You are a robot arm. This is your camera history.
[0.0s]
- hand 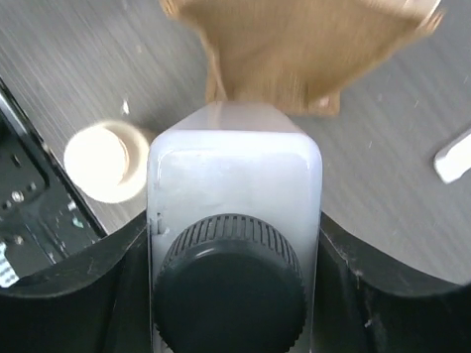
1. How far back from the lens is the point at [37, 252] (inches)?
17.6 in
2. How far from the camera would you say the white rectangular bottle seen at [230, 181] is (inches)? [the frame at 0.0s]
3.9 in
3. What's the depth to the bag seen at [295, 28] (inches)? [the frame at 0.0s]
10.5 in
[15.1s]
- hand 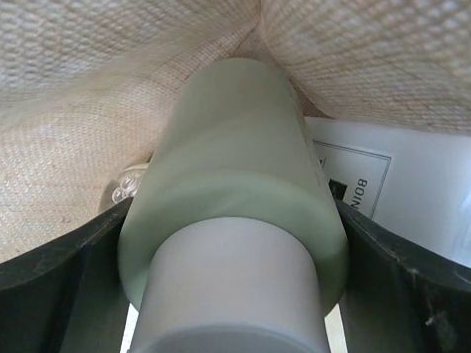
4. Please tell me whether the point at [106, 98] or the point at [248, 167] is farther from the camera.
the point at [106, 98]
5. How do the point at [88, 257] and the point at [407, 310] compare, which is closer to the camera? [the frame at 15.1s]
the point at [407, 310]
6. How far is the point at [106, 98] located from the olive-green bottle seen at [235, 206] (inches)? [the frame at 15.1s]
4.9 in
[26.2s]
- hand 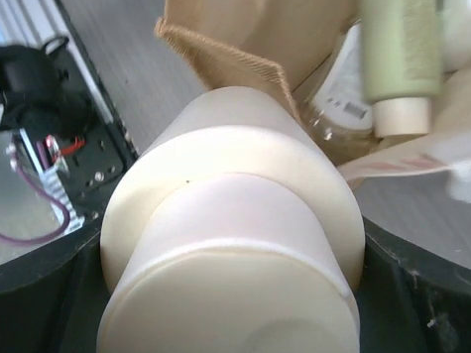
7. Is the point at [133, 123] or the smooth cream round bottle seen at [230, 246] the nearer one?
the smooth cream round bottle seen at [230, 246]
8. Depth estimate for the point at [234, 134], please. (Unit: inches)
3.7 in
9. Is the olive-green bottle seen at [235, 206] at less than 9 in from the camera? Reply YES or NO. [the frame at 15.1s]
YES
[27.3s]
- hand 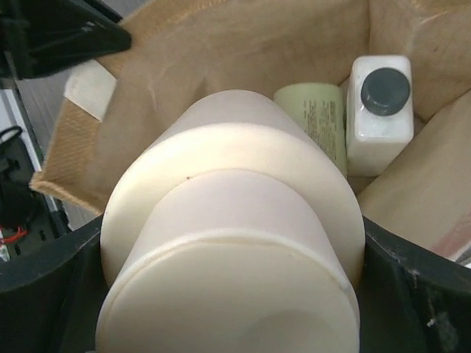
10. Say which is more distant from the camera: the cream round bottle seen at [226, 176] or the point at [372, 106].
the point at [372, 106]
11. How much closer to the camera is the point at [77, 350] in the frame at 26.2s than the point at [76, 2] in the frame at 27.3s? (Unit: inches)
5.8 in
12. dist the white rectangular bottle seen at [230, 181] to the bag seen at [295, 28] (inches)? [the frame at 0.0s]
7.9 in
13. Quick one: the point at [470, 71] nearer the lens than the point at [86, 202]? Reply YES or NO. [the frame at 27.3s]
NO
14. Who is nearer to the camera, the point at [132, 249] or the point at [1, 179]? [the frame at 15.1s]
the point at [132, 249]
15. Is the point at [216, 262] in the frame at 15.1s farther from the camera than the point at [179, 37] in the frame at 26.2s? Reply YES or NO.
NO
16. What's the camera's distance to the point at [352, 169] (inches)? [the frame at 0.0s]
17.3 in
